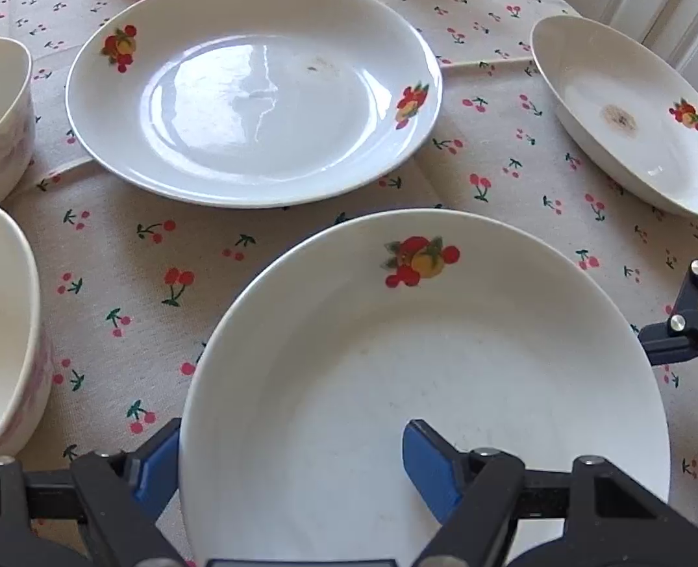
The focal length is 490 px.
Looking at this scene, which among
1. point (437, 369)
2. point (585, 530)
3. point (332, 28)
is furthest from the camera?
point (332, 28)

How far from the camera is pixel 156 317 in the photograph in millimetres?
181

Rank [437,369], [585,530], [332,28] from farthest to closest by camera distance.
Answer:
[332,28]
[437,369]
[585,530]

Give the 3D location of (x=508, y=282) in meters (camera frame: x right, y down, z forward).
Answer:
(0.062, -0.001, 0.181)

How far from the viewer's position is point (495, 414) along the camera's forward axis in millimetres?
168

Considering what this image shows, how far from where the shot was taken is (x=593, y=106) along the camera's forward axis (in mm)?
289

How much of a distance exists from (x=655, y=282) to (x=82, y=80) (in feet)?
1.04

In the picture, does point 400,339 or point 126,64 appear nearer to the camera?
point 400,339

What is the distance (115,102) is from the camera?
0.697 feet

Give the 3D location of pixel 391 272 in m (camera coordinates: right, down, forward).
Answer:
(0.015, -0.004, 0.172)

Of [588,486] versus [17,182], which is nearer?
[588,486]

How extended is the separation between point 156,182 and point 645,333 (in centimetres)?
20.6

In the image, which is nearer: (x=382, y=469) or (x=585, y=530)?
(x=585, y=530)

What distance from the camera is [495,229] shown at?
0.575 ft

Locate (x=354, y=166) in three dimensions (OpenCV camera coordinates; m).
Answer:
(0.003, -0.052, 0.211)

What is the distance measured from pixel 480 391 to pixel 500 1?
33.5 centimetres

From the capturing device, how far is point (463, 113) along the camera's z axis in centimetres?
26.1

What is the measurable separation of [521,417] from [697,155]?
0.879 ft

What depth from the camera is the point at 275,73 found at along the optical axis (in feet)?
0.83

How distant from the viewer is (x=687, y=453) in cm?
19.1

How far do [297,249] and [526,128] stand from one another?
18.6cm

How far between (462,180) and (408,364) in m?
0.11

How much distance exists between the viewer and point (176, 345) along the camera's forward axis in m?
0.18
